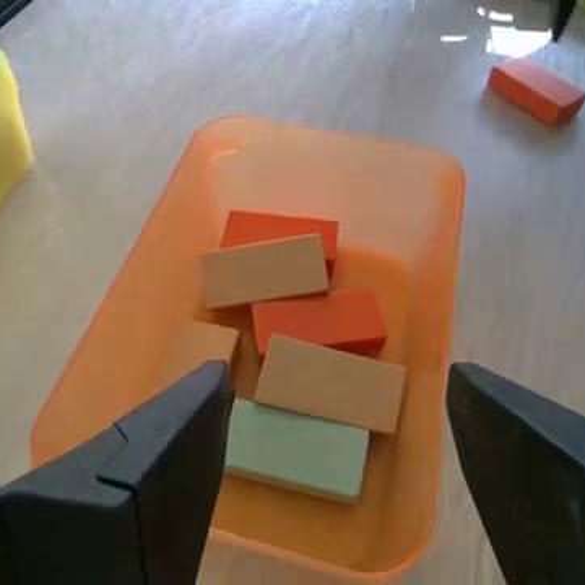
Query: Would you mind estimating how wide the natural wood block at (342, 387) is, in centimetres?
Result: 3.0cm
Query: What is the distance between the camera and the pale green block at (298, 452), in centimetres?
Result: 21.2cm
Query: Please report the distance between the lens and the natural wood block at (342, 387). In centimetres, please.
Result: 22.4cm
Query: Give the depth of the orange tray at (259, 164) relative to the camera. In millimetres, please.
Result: 269mm
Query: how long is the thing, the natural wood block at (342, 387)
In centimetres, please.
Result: 6.1cm
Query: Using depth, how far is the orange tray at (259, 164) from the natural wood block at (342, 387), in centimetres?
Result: 12.1cm
